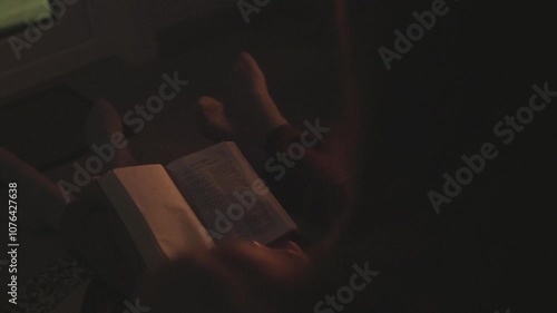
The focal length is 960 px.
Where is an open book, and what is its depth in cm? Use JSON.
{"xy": [194, 203], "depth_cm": 139.5}
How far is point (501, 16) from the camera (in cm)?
92.5
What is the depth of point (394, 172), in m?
0.998
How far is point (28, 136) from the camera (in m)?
1.774
